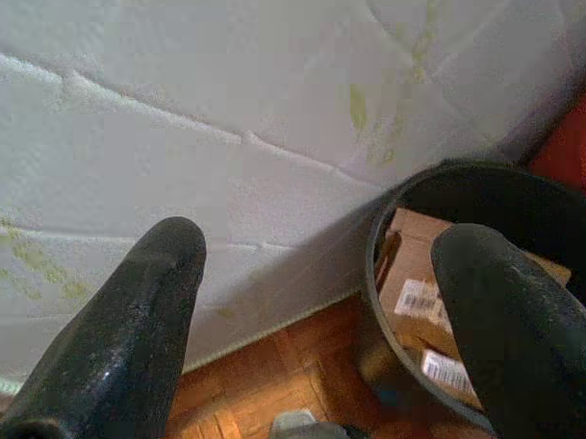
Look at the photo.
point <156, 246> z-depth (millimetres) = 82
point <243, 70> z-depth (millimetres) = 217
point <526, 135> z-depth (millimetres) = 493
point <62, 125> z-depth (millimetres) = 191
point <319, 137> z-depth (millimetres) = 298
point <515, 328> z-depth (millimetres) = 68
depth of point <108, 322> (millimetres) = 62
